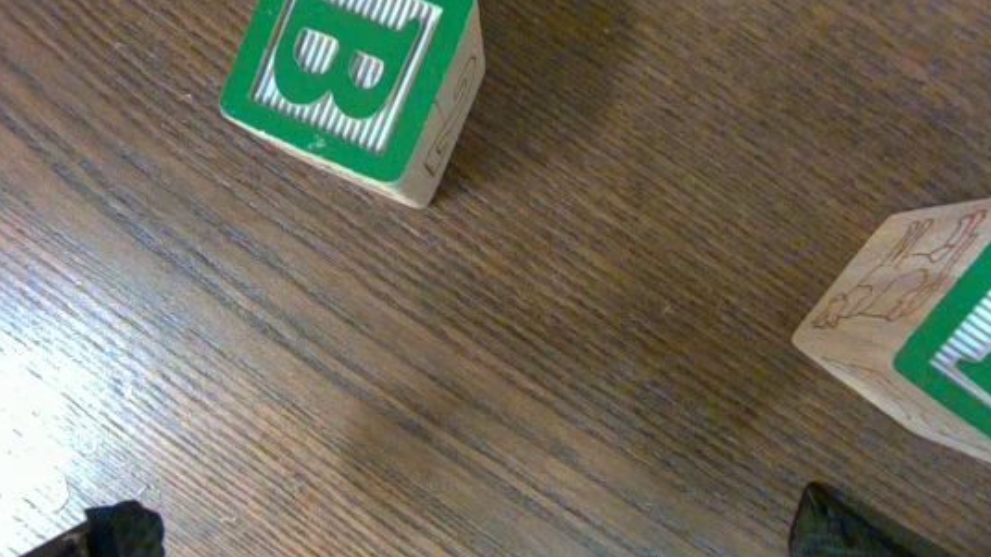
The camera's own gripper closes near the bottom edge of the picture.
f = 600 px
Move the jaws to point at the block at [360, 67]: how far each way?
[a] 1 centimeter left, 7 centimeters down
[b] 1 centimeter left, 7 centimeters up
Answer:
[b] 1 centimeter left, 7 centimeters up
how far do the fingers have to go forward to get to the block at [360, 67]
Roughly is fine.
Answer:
3 centimeters
